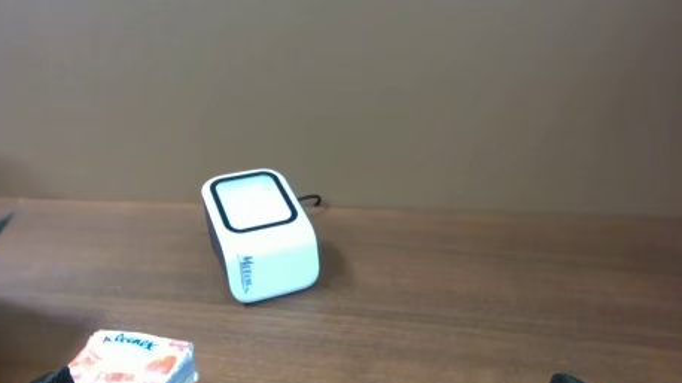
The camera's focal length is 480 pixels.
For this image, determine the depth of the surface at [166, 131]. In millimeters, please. 632mm.
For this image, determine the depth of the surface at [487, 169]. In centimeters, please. 60.2cm.
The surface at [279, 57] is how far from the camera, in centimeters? 57.7cm.
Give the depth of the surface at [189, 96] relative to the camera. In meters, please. 0.609m.
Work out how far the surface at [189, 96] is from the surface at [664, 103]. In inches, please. 21.5in.
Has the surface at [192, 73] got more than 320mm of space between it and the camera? Yes.
